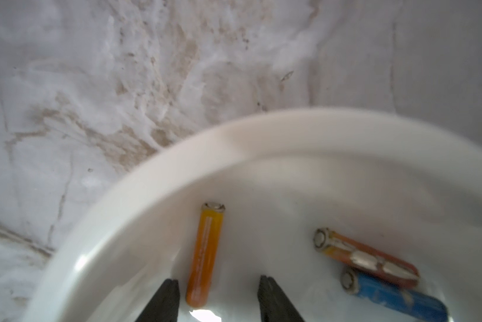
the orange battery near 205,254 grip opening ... 10 millimeters
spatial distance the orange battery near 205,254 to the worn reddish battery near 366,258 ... 70 millimeters
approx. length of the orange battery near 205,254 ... 48 millimeters
